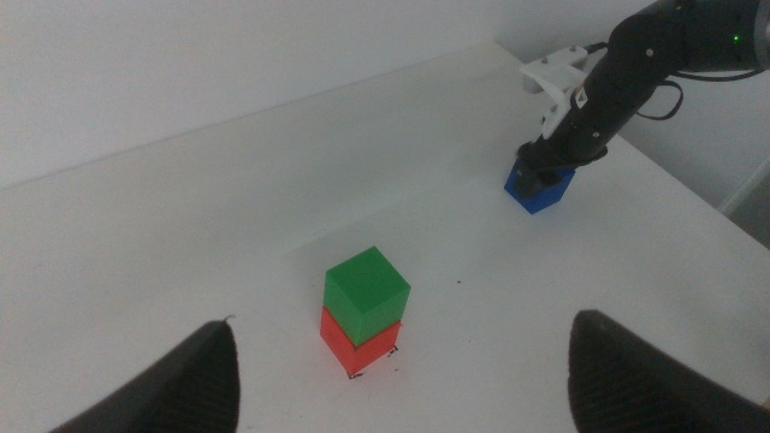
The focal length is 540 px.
Compared to 3.1 cm, is the green cube wider? Return a boolean.
True
Distance of the green cube from the lens?
~43.1 cm.
